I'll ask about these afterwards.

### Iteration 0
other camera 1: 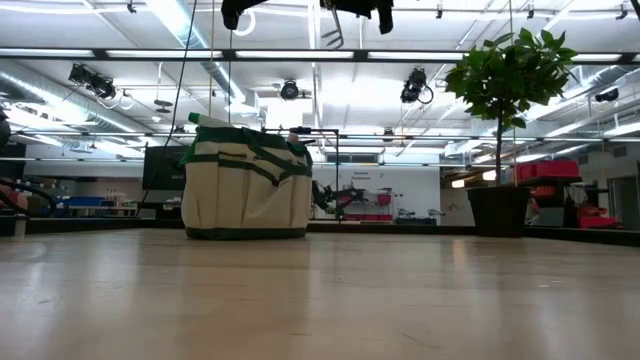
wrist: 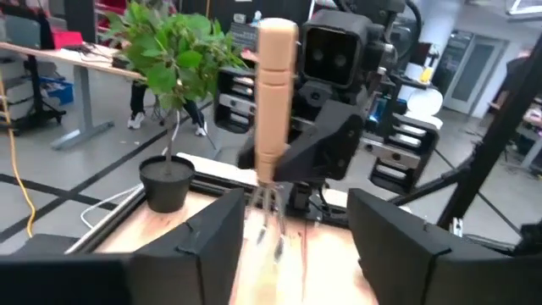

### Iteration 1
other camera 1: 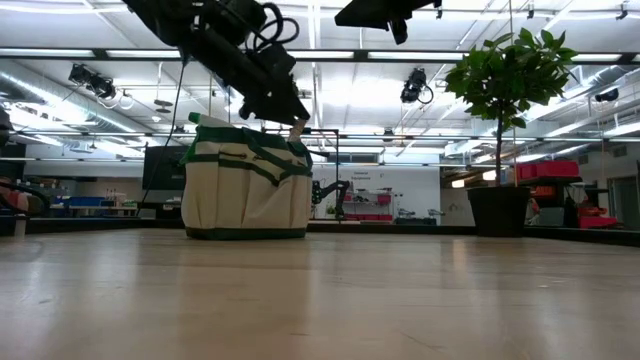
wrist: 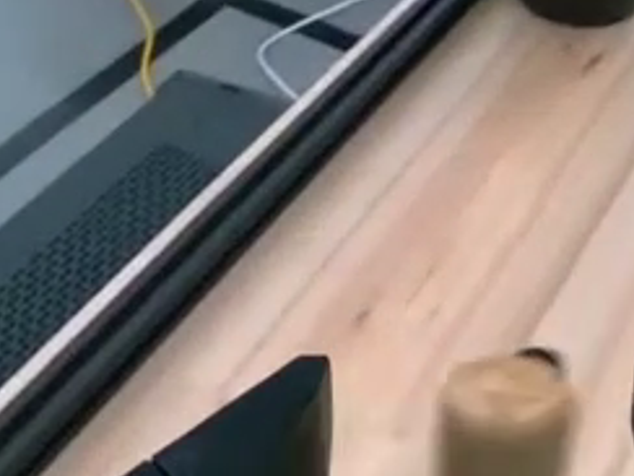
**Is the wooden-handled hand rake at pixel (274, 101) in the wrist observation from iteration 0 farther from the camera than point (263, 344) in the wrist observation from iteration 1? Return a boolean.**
False

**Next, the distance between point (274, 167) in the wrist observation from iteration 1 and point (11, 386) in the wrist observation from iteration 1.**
About 15 centimeters.

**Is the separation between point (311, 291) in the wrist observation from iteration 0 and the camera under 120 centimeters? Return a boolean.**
True

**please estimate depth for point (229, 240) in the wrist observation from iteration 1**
About 38 centimeters.

